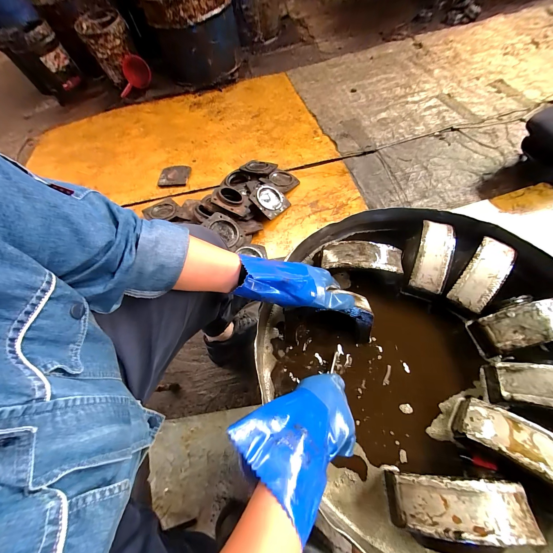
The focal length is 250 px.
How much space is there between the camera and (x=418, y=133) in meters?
1.474

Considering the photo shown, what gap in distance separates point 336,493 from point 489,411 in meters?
0.259

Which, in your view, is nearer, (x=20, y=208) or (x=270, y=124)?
(x=20, y=208)

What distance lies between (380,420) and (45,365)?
1.501ft

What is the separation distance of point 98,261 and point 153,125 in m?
2.312

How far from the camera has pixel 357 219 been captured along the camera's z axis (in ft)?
1.873

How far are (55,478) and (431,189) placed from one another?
146.1cm

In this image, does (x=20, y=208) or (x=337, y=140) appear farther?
(x=337, y=140)

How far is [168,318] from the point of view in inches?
16.34

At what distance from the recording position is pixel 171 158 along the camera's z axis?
1.646 m

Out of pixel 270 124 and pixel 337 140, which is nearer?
pixel 337 140

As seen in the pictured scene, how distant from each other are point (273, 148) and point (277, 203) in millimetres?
604

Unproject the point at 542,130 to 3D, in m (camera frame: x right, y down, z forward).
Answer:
(1.125, -0.616, 1.051)

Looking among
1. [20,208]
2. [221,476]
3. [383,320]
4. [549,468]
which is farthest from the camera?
[221,476]

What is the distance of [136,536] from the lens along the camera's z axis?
1.021 ft

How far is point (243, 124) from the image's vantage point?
1823mm

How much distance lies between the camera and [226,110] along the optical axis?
7.043 feet

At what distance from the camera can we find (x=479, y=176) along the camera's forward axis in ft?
3.928

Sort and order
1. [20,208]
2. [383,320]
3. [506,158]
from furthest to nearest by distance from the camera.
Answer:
[506,158] > [383,320] > [20,208]

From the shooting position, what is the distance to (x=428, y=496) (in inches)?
12.66

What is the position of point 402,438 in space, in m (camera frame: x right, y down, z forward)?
(0.205, 0.264, 0.406)

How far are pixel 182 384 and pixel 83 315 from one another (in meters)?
0.632

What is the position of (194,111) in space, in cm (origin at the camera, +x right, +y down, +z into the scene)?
(-71.8, -144.5, 217.9)
